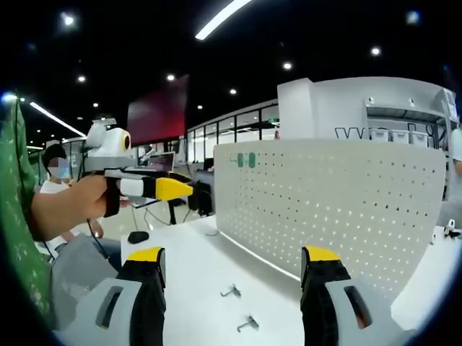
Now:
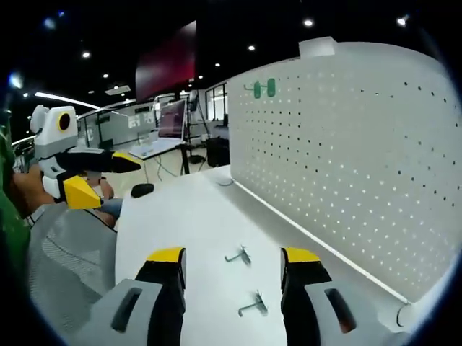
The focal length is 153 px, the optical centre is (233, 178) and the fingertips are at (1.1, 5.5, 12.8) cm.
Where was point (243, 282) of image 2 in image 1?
[236, 309]
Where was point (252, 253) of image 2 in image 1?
[241, 289]
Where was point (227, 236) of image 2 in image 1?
[218, 276]
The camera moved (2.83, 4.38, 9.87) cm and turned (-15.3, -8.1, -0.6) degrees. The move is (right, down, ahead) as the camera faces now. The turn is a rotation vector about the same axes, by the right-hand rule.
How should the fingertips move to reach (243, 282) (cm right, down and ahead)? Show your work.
In image 1: (236, 309)
Lens distortion: too large to triangulate
Depth ≈ 21.5 cm
Right of the camera ≈ 1.7 cm
Down from the camera ≈ 17.7 cm
From the fingertips = (right, down, depth) - fingertips = (1.7, 17.7, 21.5) - (1.1, 5.5, 12.8) = (0.6, 12.2, 8.7) cm
Between the fingers? no
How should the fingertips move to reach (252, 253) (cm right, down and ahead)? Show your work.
In image 1: (241, 289)
Lens distortion: too large to triangulate
Depth ≈ 27.5 cm
Right of the camera ≈ 3.7 cm
Down from the camera ≈ 14.9 cm
From the fingertips = (right, down, depth) - fingertips = (3.7, 14.9, 27.5) - (1.1, 5.5, 12.8) = (2.6, 9.4, 14.7) cm
Between the fingers? no
